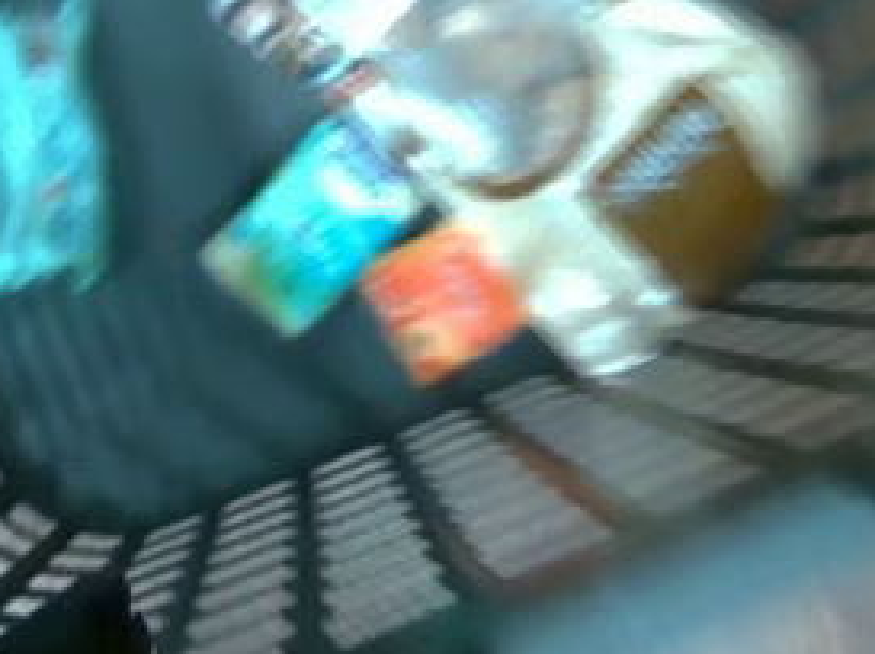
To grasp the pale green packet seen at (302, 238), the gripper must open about 49 mm.
